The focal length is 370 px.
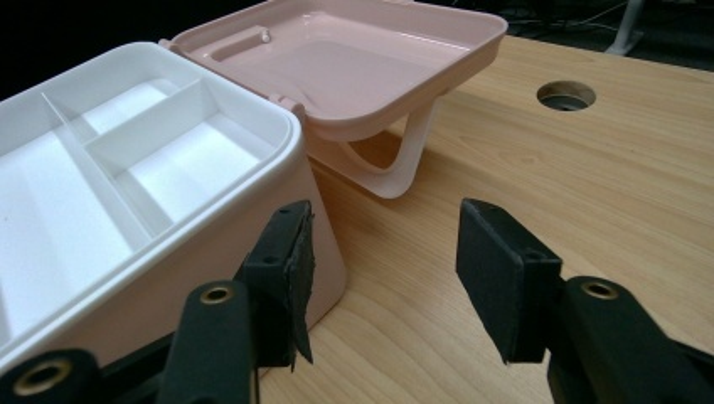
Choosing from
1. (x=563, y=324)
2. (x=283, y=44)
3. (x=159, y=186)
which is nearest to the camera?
(x=563, y=324)

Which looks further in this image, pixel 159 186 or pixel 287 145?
pixel 159 186

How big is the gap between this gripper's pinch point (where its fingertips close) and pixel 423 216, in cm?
17.4

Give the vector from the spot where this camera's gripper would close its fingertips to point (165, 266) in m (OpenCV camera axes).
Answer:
(-0.078, 0.017, 0.021)

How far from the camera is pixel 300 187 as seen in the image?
0.169m

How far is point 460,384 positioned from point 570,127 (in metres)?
0.238

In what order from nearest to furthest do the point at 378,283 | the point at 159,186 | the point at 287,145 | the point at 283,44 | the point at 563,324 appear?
1. the point at 563,324
2. the point at 287,145
3. the point at 159,186
4. the point at 378,283
5. the point at 283,44

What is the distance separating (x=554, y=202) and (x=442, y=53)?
0.136 m

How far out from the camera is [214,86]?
21.4 cm

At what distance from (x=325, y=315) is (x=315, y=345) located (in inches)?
0.80

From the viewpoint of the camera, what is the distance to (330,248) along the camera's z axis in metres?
0.214

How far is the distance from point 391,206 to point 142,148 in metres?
0.177

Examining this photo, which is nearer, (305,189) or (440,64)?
(305,189)

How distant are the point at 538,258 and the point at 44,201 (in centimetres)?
25.5

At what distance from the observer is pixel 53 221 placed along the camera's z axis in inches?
7.67

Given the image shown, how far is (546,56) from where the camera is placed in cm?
39.2

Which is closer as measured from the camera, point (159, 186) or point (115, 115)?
point (159, 186)

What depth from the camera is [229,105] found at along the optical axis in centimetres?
21.3

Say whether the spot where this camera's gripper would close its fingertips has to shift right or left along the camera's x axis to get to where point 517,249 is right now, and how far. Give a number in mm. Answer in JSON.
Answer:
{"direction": "right", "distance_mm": 23}

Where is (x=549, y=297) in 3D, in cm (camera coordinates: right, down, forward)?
(3.7, 1.8, 7.0)

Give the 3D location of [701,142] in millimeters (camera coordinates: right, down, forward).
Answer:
(262, -45, 276)

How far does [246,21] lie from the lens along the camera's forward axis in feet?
1.065

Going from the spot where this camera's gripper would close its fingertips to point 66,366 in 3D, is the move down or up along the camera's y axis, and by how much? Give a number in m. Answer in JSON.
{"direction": "down", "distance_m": 0.018}

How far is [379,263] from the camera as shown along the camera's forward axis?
0.854ft

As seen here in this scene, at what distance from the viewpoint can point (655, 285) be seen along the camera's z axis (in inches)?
8.44

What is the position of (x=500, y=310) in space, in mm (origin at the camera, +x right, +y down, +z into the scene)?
(30, 23, 77)

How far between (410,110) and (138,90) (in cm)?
20.8
